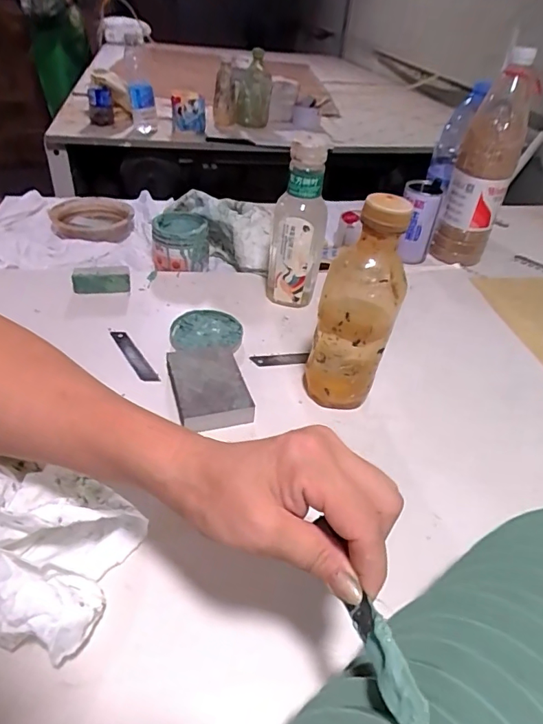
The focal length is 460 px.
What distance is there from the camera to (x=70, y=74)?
225.8cm

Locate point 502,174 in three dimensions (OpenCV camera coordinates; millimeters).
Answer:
(345, -280, 693)

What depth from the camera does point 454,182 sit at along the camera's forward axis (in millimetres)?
721

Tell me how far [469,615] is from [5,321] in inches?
13.19

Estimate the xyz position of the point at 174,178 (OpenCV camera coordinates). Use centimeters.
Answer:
(-27.7, -52.7, 132.8)

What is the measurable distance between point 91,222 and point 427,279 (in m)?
0.553

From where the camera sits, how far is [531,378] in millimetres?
521

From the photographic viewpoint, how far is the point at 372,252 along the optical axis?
385 mm

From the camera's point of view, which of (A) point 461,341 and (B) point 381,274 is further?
(A) point 461,341

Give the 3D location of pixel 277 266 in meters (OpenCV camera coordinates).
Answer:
(0.007, -0.122, 0.590)

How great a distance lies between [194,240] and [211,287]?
0.247 ft

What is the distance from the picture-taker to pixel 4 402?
0.277 meters

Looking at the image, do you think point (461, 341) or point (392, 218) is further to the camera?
point (461, 341)

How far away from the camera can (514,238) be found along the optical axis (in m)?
0.916

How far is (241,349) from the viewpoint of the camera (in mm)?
546

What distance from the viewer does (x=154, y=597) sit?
0.327 meters

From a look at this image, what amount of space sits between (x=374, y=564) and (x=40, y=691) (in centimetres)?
22.6

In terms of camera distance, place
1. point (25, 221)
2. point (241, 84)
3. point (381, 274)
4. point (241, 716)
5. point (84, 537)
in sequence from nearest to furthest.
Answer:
point (241, 716) < point (84, 537) < point (381, 274) < point (25, 221) < point (241, 84)

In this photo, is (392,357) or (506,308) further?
(506,308)

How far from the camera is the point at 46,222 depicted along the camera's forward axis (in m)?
0.802

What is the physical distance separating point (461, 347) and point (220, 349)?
11.54 inches

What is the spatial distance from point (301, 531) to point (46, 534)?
21.7cm

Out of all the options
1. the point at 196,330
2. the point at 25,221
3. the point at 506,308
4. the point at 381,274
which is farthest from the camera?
the point at 25,221
